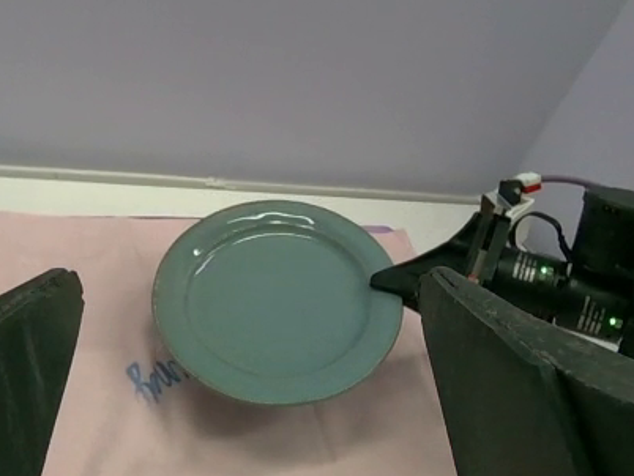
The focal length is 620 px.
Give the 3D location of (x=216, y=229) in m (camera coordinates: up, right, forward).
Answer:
(0.008, -0.094, 0.573)

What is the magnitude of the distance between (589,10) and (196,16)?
1.929 ft

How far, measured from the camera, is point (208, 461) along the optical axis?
1.663 feet

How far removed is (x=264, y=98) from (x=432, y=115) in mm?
281

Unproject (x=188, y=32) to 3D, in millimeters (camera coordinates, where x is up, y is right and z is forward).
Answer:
(239, -149, 695)

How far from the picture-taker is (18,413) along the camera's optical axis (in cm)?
11.2

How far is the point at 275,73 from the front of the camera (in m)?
0.779

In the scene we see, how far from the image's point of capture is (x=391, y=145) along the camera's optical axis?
37.42 inches

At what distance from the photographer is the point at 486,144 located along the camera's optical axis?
1.033 m

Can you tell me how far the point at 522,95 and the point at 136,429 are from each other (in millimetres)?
776

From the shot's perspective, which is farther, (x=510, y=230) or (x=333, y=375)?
(x=510, y=230)

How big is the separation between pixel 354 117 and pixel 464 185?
298mm

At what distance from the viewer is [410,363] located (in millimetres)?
689

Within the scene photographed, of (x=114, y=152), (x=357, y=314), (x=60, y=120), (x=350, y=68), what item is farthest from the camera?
(x=350, y=68)

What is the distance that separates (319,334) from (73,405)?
21.0cm

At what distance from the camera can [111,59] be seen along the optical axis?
0.680 meters

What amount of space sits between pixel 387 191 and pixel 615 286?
53.3cm

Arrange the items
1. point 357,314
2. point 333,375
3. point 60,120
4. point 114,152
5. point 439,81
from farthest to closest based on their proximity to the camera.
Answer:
point 439,81
point 114,152
point 60,120
point 357,314
point 333,375

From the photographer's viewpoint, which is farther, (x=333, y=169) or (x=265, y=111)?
(x=333, y=169)

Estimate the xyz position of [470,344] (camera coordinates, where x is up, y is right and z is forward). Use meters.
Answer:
(-0.020, 0.028, 0.118)

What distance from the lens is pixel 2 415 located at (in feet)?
0.347

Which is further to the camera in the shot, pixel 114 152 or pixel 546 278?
pixel 114 152

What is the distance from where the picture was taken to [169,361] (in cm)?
56.5
